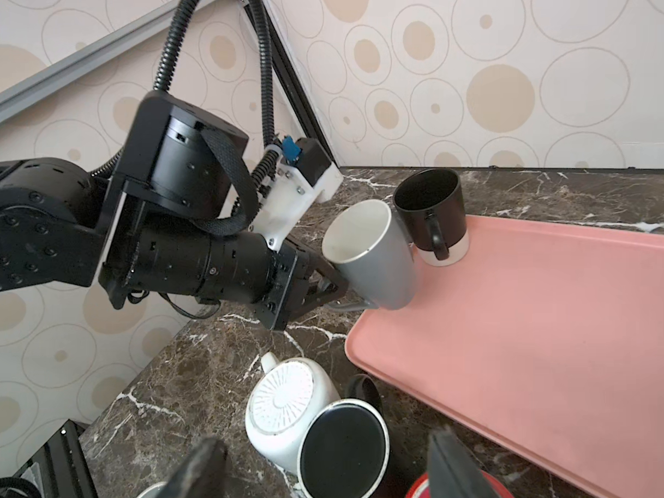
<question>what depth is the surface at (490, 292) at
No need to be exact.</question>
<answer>Approximately 45cm.</answer>
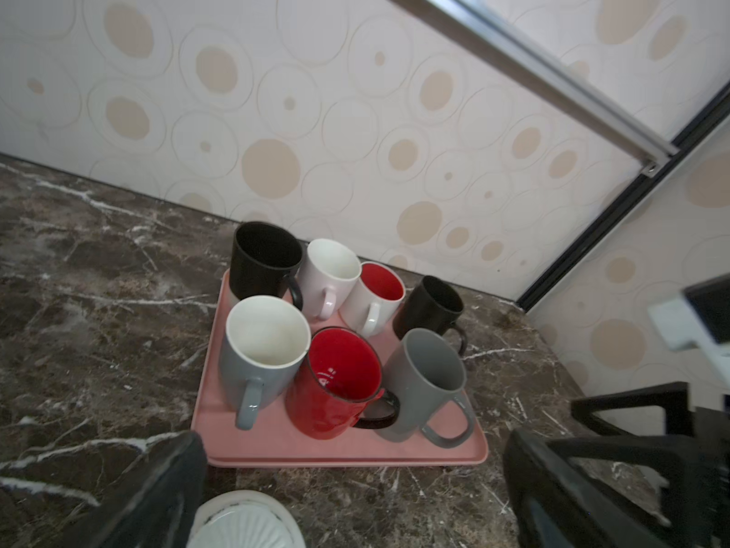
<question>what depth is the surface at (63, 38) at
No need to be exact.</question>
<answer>Approximately 39cm.</answer>
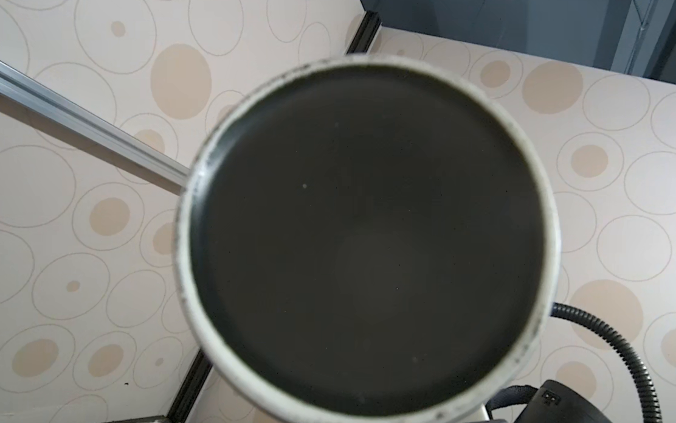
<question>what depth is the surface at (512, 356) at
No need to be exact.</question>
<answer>Approximately 7cm.</answer>
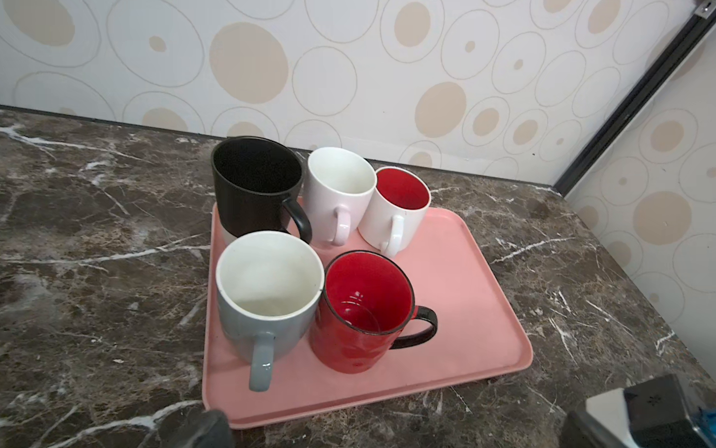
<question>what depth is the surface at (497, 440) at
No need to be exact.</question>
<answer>Approximately 33cm.</answer>
